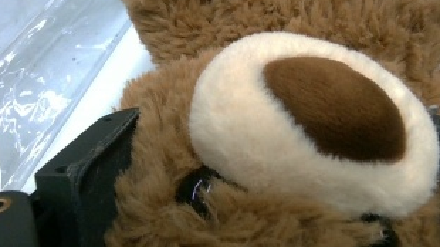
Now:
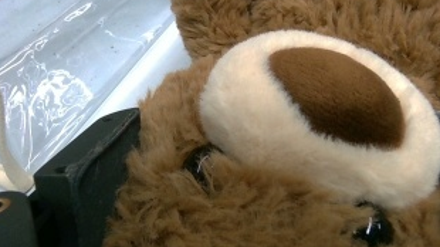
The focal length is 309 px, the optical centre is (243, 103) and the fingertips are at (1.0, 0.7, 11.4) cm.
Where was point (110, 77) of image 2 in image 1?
[75, 89]
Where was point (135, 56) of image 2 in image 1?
[97, 64]
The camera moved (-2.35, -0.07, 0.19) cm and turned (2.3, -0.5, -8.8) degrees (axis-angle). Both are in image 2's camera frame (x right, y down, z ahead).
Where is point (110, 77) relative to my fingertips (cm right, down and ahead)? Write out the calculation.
Same point in image 1: (75, 89)
Lens distortion: small
With the camera's turn undone = (75, 89) rotated by (-2.3, 0.5, 8.8) degrees = (82, 76)
Disparity in x = 82 − 110 = -28 px
Pixels from centre = 82 − 243 = -161 px
Depth = (focal length × move right − pixels from centre × move ahead) ÷ disparity = (309 × (-2.35) − (-161) × 0.19) ÷ (-28) = (-726.15 − (-30.59)) ÷ (-28) = -695.56 ÷ (-28) = 24.8 cm
Right of the camera = (x − centre x) × depth ÷ focal length = (110 − 243) × 24.8 ÷ 309 = -10.7 cm
Down from the camera = (y − centre y) × depth ÷ focal length = (77 − 103) × 24.8 ÷ 309 = -2.1 cm
Offset = (right, down, depth) − fingertips = (-10.7, -2.1, 24.8) − (1.0, 0.7, 11.4) = (-11.7, -2.8, 13.4) cm
Is that point where the fingertips would close? no
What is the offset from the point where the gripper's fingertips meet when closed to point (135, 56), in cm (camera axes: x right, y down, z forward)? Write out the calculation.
Same point in image 1: (97, 64)
Lens distortion: small
With the camera's turn undone = (97, 64) rotated by (-2.3, 0.5, 8.8) degrees = (108, 55)
Disparity in x = 108 − 135 = -27 px
Pixels from centre = 108 − 243 = -135 px
Depth = (focal length × move right − pixels from centre × move ahead) ÷ disparity = (309 × (-2.35) − (-135) × 0.19) ÷ (-27) = (-726.15 − (-25.65)) ÷ (-27) = -700.5 ÷ (-27) = 25.9 cm
Right of the camera = (x − centre x) × depth ÷ focal length = (135 − 243) × 25.9 ÷ 309 = -9.1 cm
Down from the camera = (y − centre y) × depth ÷ focal length = (56 − 103) × 25.9 ÷ 309 = -3.9 cm
Offset = (right, down, depth) − fingertips = (-9.1, -3.9, 25.9) − (1.0, 0.7, 11.4) = (-10.1, -4.6, 14.5) cm
Is that point where the fingertips would close? no
